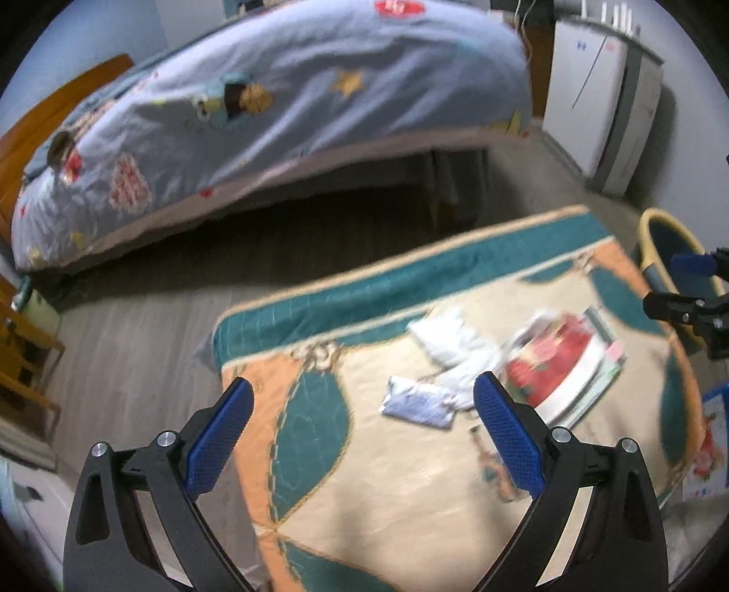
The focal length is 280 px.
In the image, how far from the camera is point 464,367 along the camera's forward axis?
8.55 inches

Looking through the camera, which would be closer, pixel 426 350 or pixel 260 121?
pixel 426 350

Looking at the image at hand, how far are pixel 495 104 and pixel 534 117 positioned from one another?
3.904 ft

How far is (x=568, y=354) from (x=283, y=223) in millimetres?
694

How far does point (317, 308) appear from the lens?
0.871ft

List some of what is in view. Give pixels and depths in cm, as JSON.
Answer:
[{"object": "foil wrapper", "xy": [417, 403], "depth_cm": 20.9}]

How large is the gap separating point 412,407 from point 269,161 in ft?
1.363

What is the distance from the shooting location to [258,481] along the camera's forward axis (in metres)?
0.191

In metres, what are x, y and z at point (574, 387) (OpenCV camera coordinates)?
(0.164, 0.068, 0.167)

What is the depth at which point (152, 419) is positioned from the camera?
45.2 centimetres

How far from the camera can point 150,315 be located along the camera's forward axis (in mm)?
605

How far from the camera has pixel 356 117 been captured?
1.114ft

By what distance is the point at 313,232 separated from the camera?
0.670m

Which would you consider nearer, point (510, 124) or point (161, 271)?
point (510, 124)

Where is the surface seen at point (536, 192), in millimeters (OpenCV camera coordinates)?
(514, -325, 681)

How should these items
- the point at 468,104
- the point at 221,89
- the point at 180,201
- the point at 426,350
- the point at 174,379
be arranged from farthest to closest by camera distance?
the point at 174,379 → the point at 180,201 → the point at 221,89 → the point at 468,104 → the point at 426,350

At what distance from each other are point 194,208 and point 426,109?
1.523 ft

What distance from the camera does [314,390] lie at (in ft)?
0.766
